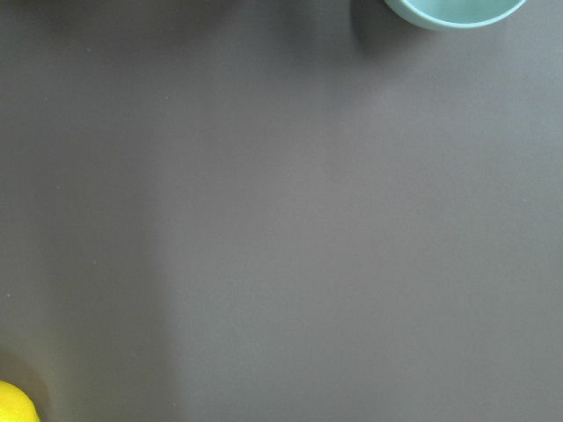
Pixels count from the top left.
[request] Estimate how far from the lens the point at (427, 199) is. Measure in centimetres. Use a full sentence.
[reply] The distance between the lens and the point at (427, 199) is 35.4 centimetres.
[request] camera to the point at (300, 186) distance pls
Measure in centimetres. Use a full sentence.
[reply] Looking through the camera, the point at (300, 186) is about 34.0 centimetres away.
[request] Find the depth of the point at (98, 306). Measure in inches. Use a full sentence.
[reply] The point at (98, 306) appears at a camera distance of 13.1 inches.
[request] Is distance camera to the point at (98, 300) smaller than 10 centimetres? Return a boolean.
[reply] false
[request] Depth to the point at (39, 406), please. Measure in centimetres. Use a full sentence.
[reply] The z-distance from the camera to the point at (39, 406) is 33.8 centimetres.
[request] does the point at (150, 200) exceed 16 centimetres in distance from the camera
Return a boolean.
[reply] true
